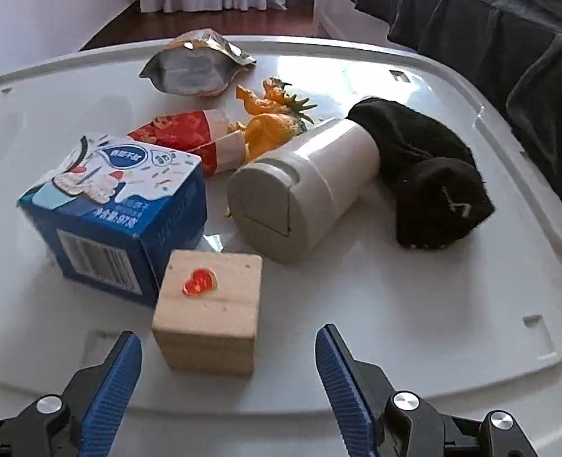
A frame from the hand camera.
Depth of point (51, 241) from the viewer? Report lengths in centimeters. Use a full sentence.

Point (51, 241) sits 12.9 centimeters from the camera.

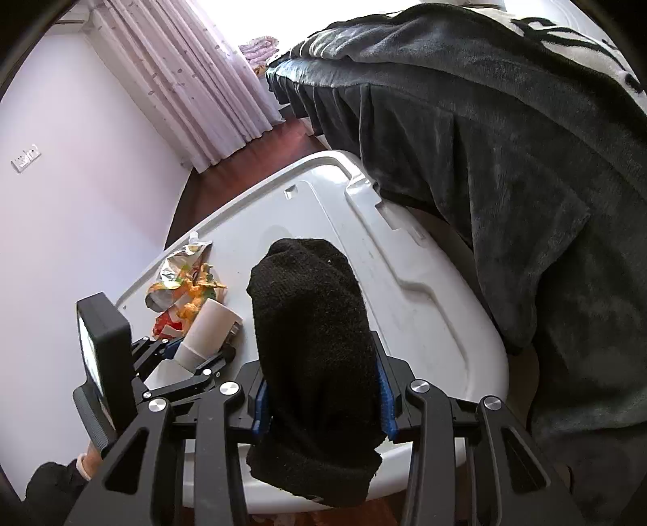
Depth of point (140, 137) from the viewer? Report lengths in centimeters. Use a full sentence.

Point (140, 137) sits 111.1 centimeters from the camera.

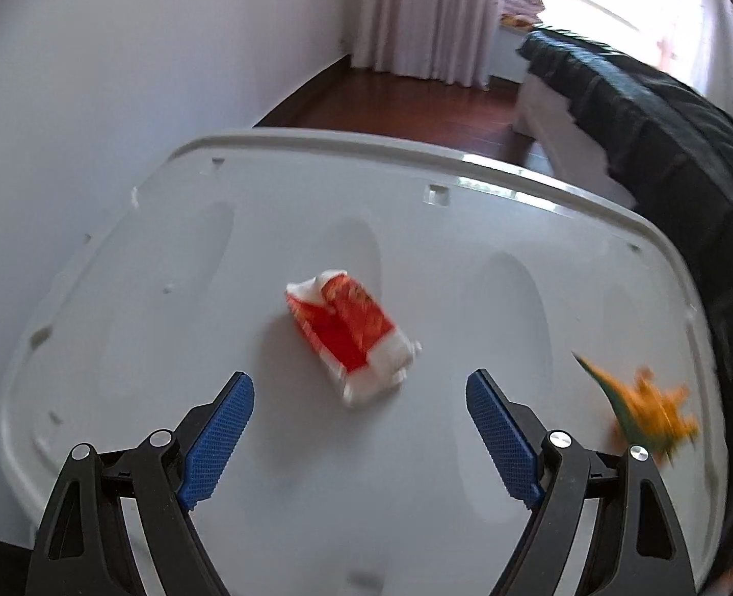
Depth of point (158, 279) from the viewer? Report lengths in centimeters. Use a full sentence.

Point (158, 279) sits 19.0 centimeters from the camera.

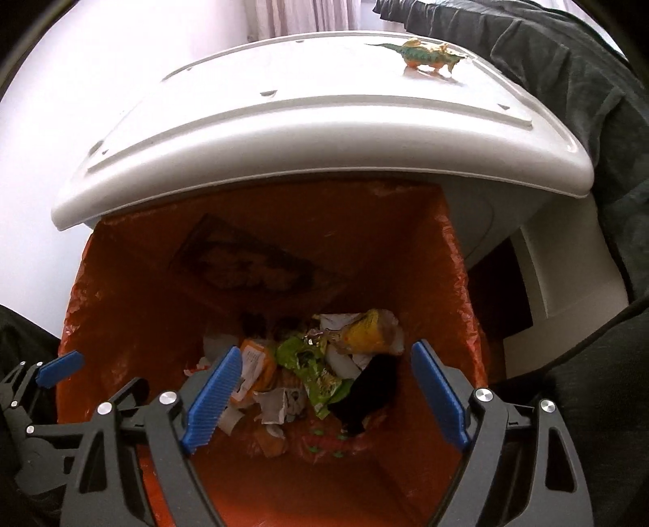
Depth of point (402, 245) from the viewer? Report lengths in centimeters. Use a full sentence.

Point (402, 245) sits 20.6 centimeters from the camera.

